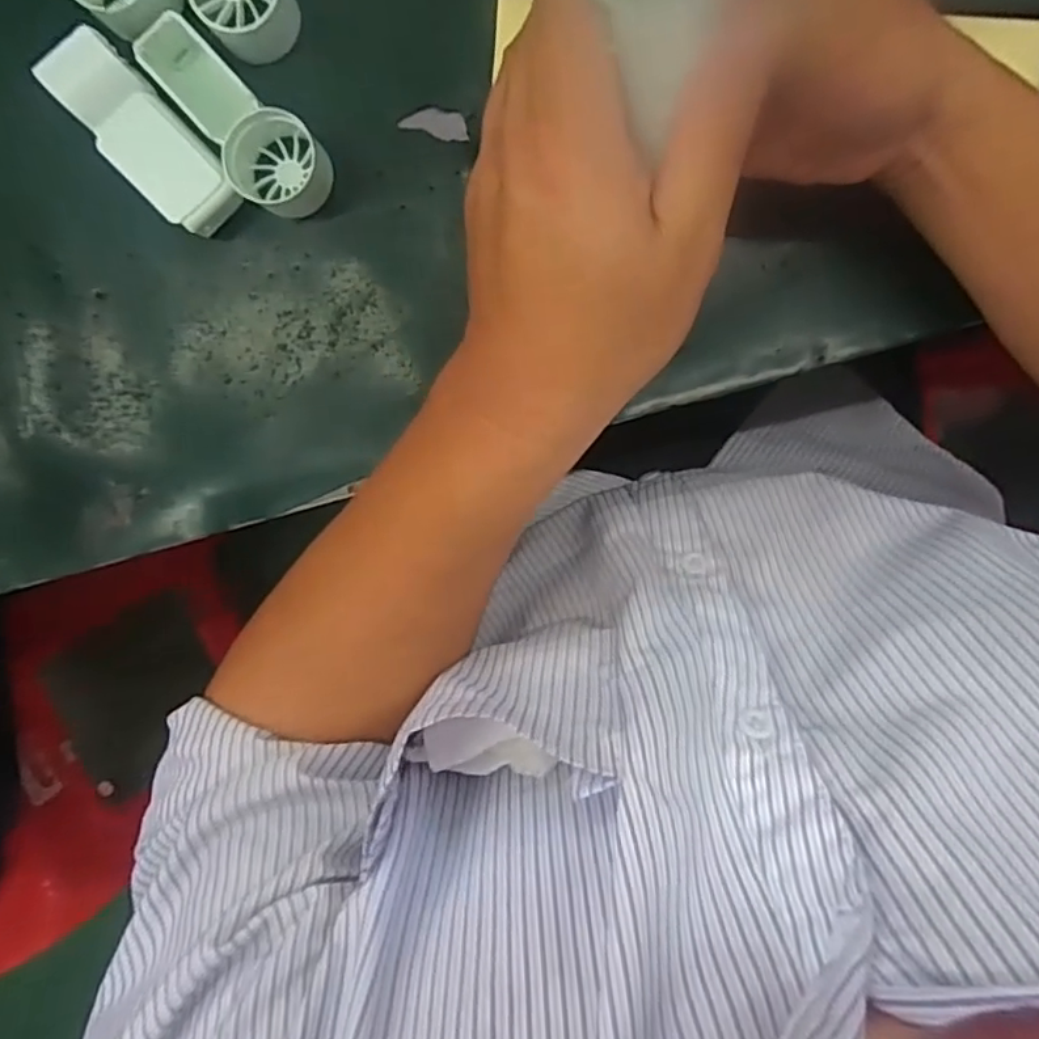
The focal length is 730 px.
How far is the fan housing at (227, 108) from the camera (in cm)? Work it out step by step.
Endpoints: (161, 16), (313, 213)
Physical size ≈ 11.2 cm
Apparent size = √((313 − 161)² + (213 − 16)²) = 249 px
Distance = focal length × physical size ÷ apparent size = 730 × 11.2 ÷ 249 = 32.8 cm
